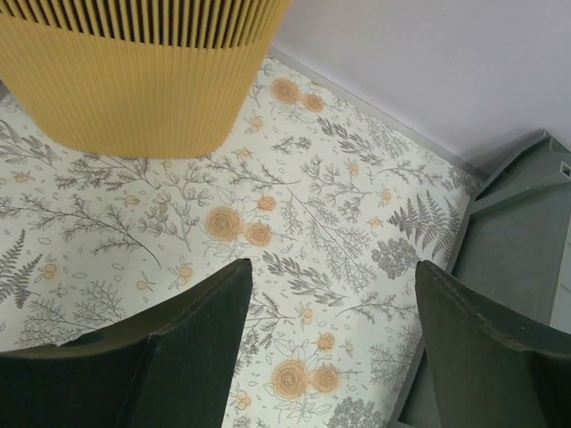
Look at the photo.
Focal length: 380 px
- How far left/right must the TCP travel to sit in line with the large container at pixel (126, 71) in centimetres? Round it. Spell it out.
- left by fifteen centimetres
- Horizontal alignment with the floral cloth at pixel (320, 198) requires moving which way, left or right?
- left
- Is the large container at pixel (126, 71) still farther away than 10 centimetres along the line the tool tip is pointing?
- yes
